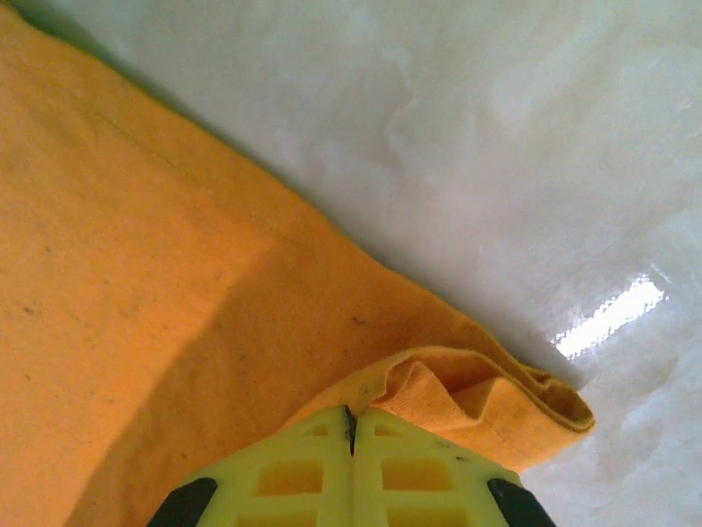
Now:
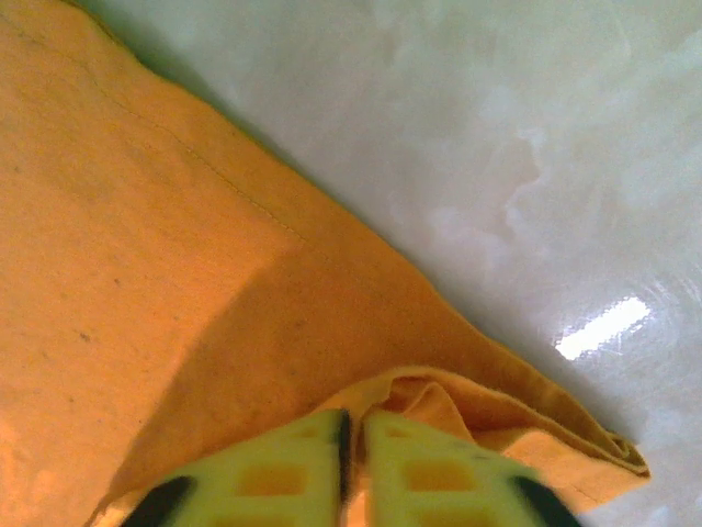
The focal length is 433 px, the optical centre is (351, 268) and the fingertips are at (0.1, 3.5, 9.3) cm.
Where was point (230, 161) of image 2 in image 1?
[126, 114]
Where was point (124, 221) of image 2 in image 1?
[43, 186]
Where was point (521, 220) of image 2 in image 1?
[403, 145]
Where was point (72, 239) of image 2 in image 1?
[1, 212]
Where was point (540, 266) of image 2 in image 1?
[430, 192]
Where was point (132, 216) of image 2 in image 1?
[49, 181]
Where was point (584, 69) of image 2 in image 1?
out of view
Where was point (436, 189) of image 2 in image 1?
[318, 122]
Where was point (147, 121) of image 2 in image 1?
[43, 80]
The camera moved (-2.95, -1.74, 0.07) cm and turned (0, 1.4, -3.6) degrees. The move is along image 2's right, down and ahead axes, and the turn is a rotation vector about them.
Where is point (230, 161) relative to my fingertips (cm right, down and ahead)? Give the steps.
Same point in image 1: (126, 114)
Lens distortion: small
Corrected for the turn = (126, 114) rotated by (0, -1.4, 3.6) degrees = (123, 98)
Parallax in x = 123 − 230 = -107 px
Pixels from centre = 123 − 351 = -228 px
Depth = (focal length × move right − pixels from centre × move ahead) ÷ parallax = (433 × (-2.95) − (-228) × 0.07) ÷ (-107) = (-1277.35 − (-15.96)) ÷ (-107) = -1261.39 ÷ (-107) = 11.8 cm
Right of the camera = (x − centre x) × depth ÷ focal length = (230 − 351) × 11.8 ÷ 433 = -3.3 cm
Down from the camera = (y − centre y) × depth ÷ focal length = (161 − 268) × 11.8 ÷ 433 = -2.9 cm
From the fingertips = (right, down, depth) − fingertips = (-3.3, -2.9, 11.8) − (0.1, 3.5, 9.3) = (-3.4, -6.4, 2.5) cm
Would the fingertips close on that exact spot? no
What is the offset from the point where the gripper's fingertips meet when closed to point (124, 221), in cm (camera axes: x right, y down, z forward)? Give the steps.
Same point in image 1: (43, 186)
Lens distortion: small
Corrected for the turn = (43, 186) rotated by (0, -1.4, 3.6) degrees = (33, 165)
Parallax in x = 33 − 124 = -91 px
Pixels from centre = 33 − 351 = -318 px
Depth = (focal length × move right − pixels from centre × move ahead) ÷ parallax = (433 × (-2.95) − (-318) × 0.07) ÷ (-91) = (-1277.35 − (-22.26)) ÷ (-91) = -1255.09 ÷ (-91) = 13.8 cm
Right of the camera = (x − centre x) × depth ÷ focal length = (124 − 351) × 13.8 ÷ 433 = -7.2 cm
Down from the camera = (y − centre y) × depth ÷ focal length = (221 − 268) × 13.8 ÷ 433 = -1.5 cm
From the fingertips = (right, down, depth) − fingertips = (-7.2, -1.5, 13.8) − (0.1, 3.5, 9.3) = (-7.3, -5.0, 4.5) cm
Would the fingertips close on that exact spot? no
